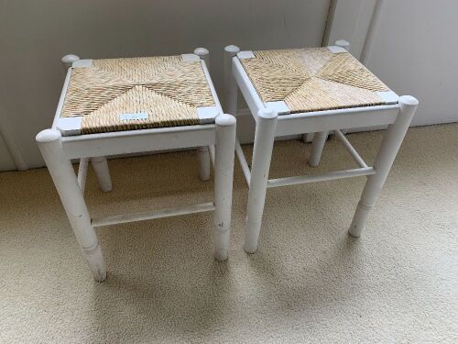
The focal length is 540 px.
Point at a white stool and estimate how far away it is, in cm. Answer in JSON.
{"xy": [137, 127], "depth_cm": 106.5}
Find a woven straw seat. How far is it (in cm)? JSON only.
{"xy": [136, 93], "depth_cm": 116.5}
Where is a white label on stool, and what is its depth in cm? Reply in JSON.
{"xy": [133, 116], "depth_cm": 108.1}
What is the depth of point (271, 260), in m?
1.371
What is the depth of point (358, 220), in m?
1.400
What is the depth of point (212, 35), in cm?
145.5
